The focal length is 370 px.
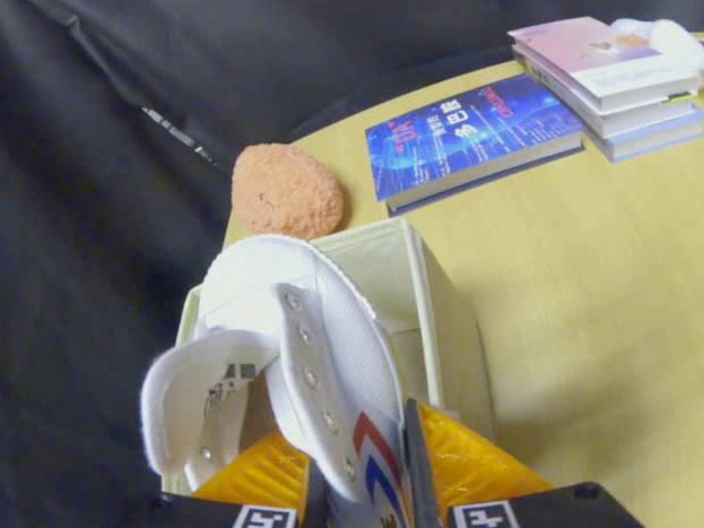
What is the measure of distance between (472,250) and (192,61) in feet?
2.204

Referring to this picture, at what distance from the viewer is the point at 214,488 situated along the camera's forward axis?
0.258ft

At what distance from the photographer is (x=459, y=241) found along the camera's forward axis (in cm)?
38.7

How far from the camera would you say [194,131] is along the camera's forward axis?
2.436 feet

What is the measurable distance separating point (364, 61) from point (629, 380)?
28.18 inches

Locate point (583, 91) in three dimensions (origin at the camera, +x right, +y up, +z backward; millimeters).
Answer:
(249, 220, -306)

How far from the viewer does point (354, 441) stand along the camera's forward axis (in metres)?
0.106

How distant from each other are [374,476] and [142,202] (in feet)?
2.423

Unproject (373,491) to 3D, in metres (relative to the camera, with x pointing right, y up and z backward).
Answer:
(0.006, -0.083, -0.098)

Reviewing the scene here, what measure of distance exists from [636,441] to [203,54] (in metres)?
0.905

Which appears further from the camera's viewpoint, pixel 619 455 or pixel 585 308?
pixel 585 308

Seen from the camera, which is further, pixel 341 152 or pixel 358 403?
pixel 341 152

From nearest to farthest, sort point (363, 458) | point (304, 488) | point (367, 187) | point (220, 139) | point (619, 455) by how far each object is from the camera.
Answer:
point (304, 488) < point (363, 458) < point (619, 455) < point (367, 187) < point (220, 139)

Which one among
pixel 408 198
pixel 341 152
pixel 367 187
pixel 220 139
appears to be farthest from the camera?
pixel 220 139

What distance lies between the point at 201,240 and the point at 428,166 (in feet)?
1.875

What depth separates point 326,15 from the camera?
527mm

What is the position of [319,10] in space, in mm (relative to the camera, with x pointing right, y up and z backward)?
(-68, 524, -519)

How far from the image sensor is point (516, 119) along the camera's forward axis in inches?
15.40

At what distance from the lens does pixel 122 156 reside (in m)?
0.614

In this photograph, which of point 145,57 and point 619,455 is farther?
point 145,57

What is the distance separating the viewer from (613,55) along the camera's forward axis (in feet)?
0.977

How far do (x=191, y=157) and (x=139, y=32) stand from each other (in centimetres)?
37.4

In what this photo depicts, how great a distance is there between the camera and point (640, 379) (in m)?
0.221
